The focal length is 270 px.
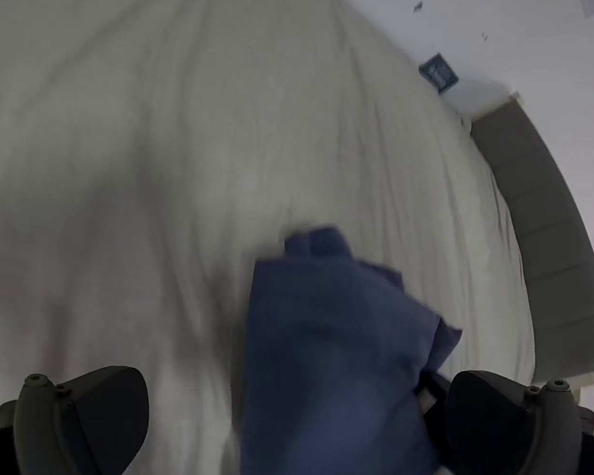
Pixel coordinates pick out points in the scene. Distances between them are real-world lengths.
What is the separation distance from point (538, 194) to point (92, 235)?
112.5 centimetres

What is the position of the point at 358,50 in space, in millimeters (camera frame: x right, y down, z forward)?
(113, -349, 424)

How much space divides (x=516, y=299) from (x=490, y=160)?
1.988ft

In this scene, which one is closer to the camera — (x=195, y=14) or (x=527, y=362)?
(x=195, y=14)

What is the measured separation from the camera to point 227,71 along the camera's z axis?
0.632ft

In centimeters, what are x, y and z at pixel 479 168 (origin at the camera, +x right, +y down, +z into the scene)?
(61.8, -23.3, 77.4)

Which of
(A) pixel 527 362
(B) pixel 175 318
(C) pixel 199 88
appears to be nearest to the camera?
(B) pixel 175 318

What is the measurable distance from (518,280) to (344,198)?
29.66 inches

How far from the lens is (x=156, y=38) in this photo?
0.156 m

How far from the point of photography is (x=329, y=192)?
0.741ft

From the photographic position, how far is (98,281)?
102mm

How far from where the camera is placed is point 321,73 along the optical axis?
288 millimetres

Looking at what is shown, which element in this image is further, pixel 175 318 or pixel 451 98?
pixel 451 98

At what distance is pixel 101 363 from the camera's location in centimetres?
9.1

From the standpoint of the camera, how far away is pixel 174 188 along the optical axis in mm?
139

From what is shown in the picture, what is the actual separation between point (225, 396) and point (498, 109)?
141.5 cm

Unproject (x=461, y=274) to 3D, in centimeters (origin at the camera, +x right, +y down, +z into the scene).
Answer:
(26.2, 5.9, 38.1)

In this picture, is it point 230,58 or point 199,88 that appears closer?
point 199,88

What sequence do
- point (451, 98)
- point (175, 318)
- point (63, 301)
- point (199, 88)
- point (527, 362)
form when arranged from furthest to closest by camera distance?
point (451, 98) → point (527, 362) → point (199, 88) → point (175, 318) → point (63, 301)

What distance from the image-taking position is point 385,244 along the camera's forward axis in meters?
0.259

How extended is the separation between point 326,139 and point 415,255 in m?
0.165

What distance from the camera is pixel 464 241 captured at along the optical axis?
1.411ft

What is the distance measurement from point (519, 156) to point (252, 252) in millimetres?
1143
